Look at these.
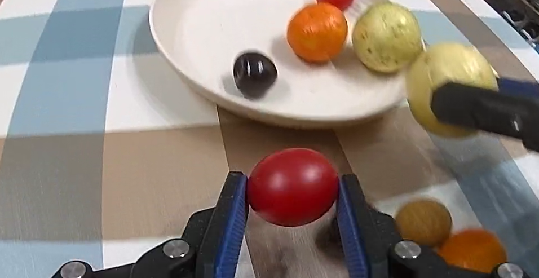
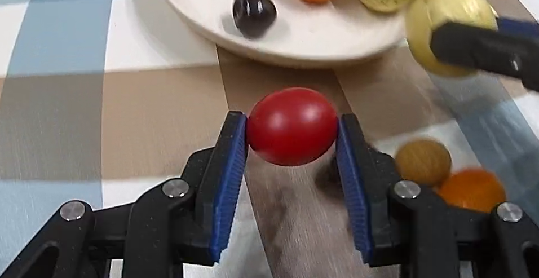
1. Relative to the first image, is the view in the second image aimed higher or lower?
Lower.
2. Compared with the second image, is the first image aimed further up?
Yes.
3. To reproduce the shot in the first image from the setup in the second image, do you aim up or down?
Up.
